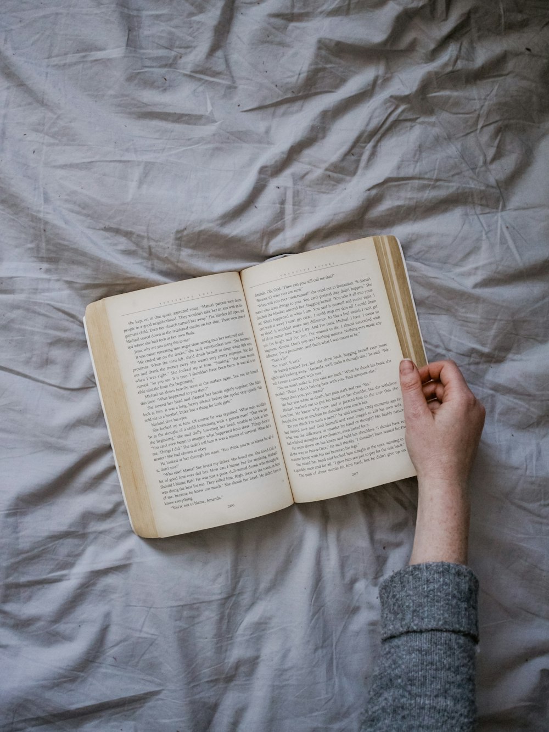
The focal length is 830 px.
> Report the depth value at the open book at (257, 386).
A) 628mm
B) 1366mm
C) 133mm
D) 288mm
A
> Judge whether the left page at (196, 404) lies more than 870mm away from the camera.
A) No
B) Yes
A
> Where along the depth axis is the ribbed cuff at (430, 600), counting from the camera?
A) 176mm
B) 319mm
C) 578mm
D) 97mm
C
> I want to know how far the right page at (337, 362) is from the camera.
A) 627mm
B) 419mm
A
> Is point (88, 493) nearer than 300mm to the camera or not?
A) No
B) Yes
A
